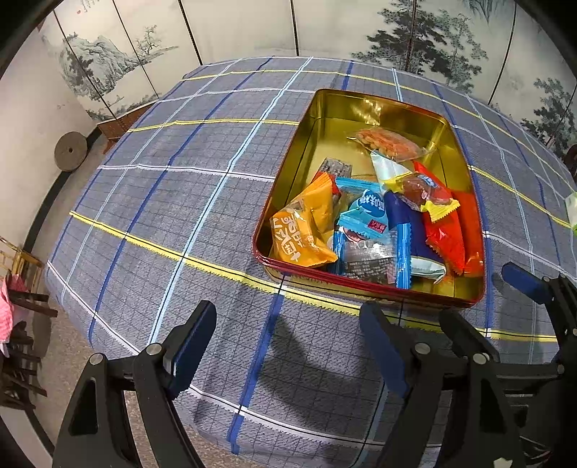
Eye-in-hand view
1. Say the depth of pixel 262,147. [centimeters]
25.3 cm
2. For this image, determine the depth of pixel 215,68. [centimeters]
43.1 cm
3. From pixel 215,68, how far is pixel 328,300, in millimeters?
618 mm
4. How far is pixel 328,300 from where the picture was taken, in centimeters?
17.1 cm
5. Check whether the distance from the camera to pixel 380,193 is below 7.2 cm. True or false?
false
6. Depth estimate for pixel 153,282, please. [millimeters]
192 mm
